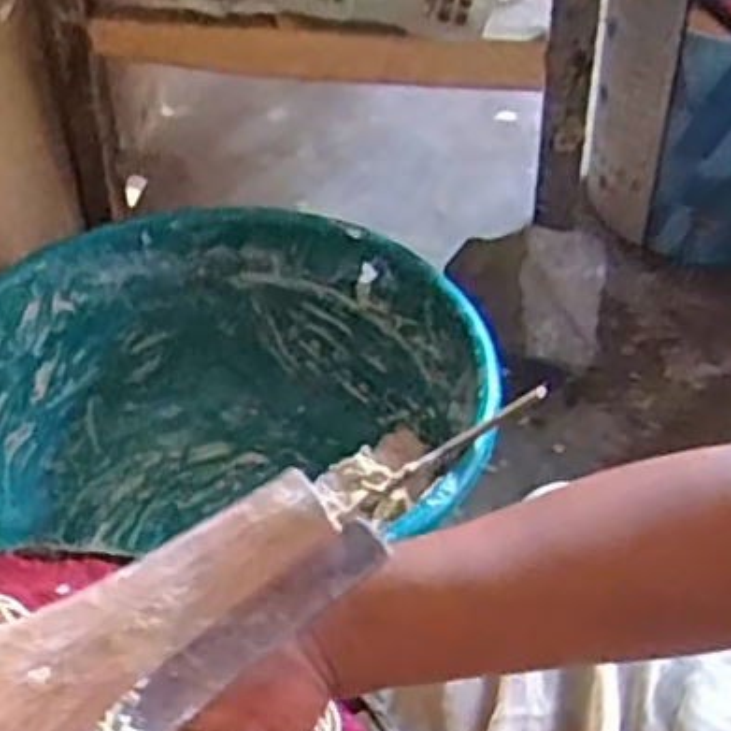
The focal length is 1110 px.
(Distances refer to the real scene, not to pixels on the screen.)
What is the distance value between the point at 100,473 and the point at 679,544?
0.684 metres

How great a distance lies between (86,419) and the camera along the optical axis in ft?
3.428

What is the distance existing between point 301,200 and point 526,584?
3.239 feet

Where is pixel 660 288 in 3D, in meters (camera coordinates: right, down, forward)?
(0.307, -0.077, 1.185)

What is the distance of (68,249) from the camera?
971 mm

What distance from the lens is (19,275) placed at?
0.952m

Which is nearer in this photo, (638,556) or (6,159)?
(638,556)

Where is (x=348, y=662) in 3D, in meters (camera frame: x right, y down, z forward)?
(-0.007, 0.122, 0.446)

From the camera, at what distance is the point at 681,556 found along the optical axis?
17.61 inches

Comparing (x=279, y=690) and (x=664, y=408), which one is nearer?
(x=279, y=690)

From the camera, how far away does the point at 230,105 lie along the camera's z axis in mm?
1518

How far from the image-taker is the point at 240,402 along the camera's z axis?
3.520 ft

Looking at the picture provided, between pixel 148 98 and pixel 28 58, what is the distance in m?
0.462

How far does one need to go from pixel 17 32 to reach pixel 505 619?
81.8 centimetres

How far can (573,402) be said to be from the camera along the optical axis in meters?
1.051

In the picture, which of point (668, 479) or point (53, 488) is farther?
point (53, 488)

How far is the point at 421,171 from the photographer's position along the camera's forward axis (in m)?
1.374

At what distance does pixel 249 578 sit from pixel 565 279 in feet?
2.532

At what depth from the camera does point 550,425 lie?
1042 millimetres

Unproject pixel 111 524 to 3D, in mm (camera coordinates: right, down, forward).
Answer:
(-226, 142, 973)

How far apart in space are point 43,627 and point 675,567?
26.0cm
